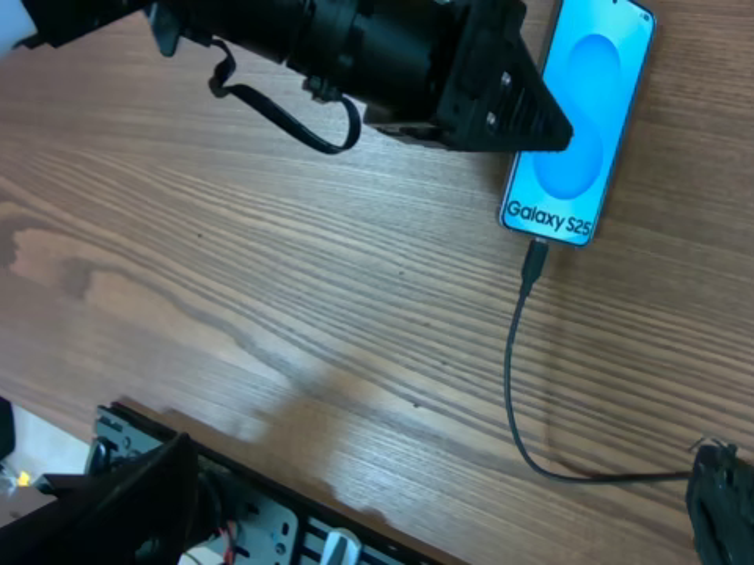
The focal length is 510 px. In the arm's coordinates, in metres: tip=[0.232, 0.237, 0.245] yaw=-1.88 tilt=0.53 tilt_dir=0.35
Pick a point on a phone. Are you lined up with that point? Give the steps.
Phone: pixel (603, 30)
Where the gripper would land: (578, 329)
Error right in the image: about 0.016 m
Error up in the image: about 0.180 m
Image right, in the arm's axes = (cos(yaw), sin(yaw)) = (cos(-1.88), sin(-1.88)) = (-0.304, -0.953)
Image up, in the arm's axes = (-sin(yaw), cos(yaw)) = (0.953, -0.304)
Move = error right * image right + error up * image up = 0.016 * (-0.304, -0.953) + 0.180 * (0.953, -0.304) = (0.167, -0.070) m
Target = tip + move = (0.232, 0.237) + (0.167, -0.070) = (0.399, 0.167) m
Distance to move = sqrt(0.167^2 + (-0.070)^2) = 0.181 m
Lined up (within 0.02 m)? 0.181 >= 0.02, so no
